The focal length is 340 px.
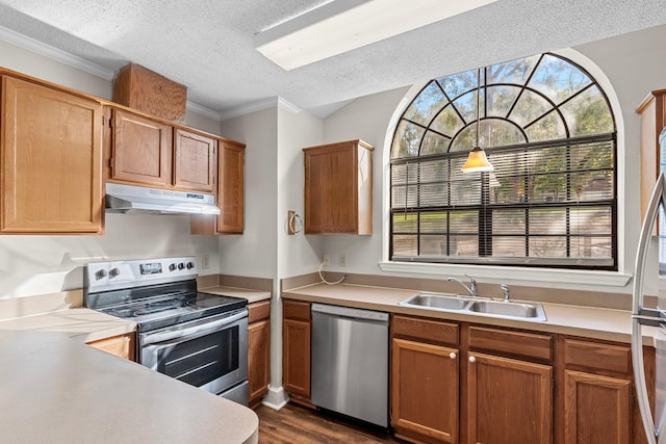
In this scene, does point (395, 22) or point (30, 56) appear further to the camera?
point (30, 56)

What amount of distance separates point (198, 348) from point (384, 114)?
7.97 ft

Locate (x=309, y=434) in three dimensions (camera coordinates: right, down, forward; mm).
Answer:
(-164, 1487, 2350)

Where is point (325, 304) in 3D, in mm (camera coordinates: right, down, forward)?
(-60, 630, 2570)

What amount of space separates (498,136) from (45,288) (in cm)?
330

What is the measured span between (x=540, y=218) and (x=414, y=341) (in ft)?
4.41

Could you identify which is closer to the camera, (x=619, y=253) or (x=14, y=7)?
(x=14, y=7)

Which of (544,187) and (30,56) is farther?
(544,187)

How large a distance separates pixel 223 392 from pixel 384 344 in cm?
116

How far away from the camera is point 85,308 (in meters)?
2.11

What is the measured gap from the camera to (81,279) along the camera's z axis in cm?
217

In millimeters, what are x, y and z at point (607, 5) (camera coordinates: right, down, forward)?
(1252, -988, 1532)

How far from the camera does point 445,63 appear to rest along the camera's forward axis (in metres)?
2.15

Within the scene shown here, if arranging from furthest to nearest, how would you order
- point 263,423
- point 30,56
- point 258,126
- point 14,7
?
point 258,126 → point 263,423 → point 30,56 → point 14,7

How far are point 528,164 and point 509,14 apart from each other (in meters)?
1.29

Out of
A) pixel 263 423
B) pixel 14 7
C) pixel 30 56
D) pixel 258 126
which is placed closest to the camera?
pixel 14 7

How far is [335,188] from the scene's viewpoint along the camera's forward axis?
2.92 m

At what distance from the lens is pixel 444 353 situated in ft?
6.92

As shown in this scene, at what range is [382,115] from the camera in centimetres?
309

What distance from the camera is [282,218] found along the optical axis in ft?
9.25

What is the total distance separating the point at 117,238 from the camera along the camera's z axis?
2.37 m

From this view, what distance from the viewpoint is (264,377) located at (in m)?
2.73

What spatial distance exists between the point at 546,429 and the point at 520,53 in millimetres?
2148
